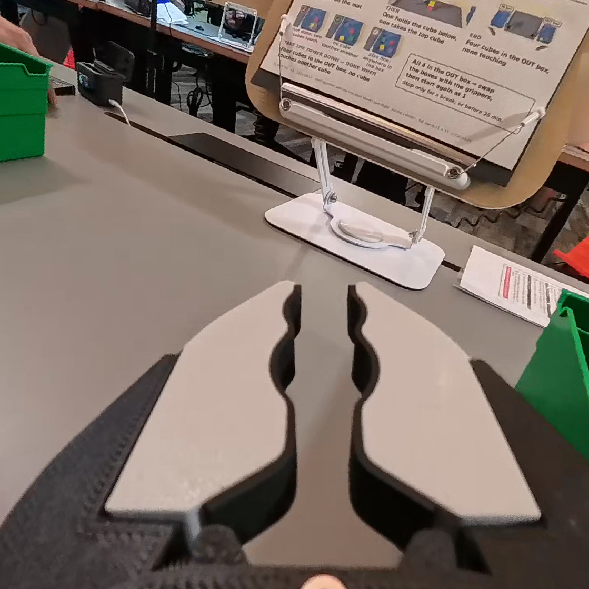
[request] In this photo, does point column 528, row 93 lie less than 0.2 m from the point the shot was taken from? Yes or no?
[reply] no
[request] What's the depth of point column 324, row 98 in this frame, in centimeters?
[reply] 44.2 cm
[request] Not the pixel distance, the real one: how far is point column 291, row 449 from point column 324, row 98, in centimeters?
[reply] 43.4 cm
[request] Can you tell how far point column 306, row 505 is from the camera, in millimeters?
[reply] 239 mm
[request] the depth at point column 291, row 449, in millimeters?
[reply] 74 mm
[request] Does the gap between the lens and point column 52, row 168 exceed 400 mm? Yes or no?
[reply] yes
